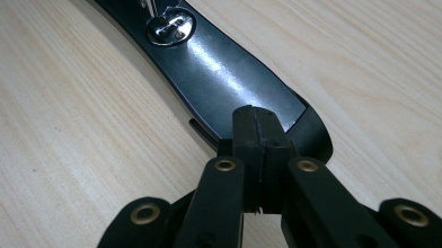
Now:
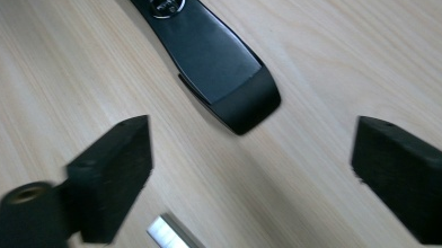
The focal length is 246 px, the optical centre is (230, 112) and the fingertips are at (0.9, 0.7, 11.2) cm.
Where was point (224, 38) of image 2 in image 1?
[253, 72]
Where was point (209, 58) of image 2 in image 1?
[233, 97]
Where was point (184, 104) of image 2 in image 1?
[200, 161]
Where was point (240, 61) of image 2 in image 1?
[277, 101]
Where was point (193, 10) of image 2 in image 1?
[207, 37]
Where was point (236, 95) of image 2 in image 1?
[279, 147]
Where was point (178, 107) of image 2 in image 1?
[193, 166]
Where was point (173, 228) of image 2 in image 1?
out of view
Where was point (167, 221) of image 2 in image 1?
out of view
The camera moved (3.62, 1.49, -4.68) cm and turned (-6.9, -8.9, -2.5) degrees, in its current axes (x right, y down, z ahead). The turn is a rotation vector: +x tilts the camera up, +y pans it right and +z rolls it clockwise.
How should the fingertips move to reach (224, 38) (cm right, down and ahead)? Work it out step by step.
In image 1: (253, 72)
Lens distortion: small
With the camera's turn undone = (253, 72) rotated by (6.9, 8.9, 2.5) degrees = (296, 41)
Parallax in x = 296 - 224 = 72 px
Pixels from centre = 296 - 230 = 66 px
Depth = (focal length * move right - pixels from centre * move ahead) / parallax = (246 * 3.62 - 66 * (-4.68)) / 72 = (890.52 - (-308.88)) / 72 = 1199.4 / 72 = 16.7 cm
Right of the camera = (x - centre x) * depth / focal length = (224 - 230) * 16.7 / 246 = -0.4 cm
Down from the camera = (y - centre y) * depth / focal length = (38 - 112) * 16.7 / 246 = -5.0 cm
From the fingertips = (right, down, depth) - fingertips = (-0.4, -5.0, 16.7) - (0.9, 0.7, 11.2) = (-1.3, -5.7, 5.5) cm
Between the fingers? no
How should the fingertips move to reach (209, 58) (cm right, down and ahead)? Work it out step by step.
In image 1: (233, 97)
Lens distortion: small
With the camera's turn undone = (233, 97) rotated by (6.9, 8.9, 2.5) degrees = (273, 67)
Parallax in x = 273 - 209 = 64 px
Pixels from centre = 273 - 230 = 43 px
Depth = (focal length * move right - pixels from centre * move ahead) / parallax = (246 * 3.62 - 43 * (-4.68)) / 64 = (890.52 - (-201.24)) / 64 = 1091.76 / 64 = 17.1 cm
Right of the camera = (x - centre x) * depth / focal length = (209 - 230) * 17.1 / 246 = -1.5 cm
Down from the camera = (y - centre y) * depth / focal length = (58 - 112) * 17.1 / 246 = -3.8 cm
From the fingertips = (right, down, depth) - fingertips = (-1.5, -3.8, 17.1) - (0.9, 0.7, 11.2) = (-2.4, -4.5, 5.9) cm
Between the fingers? no
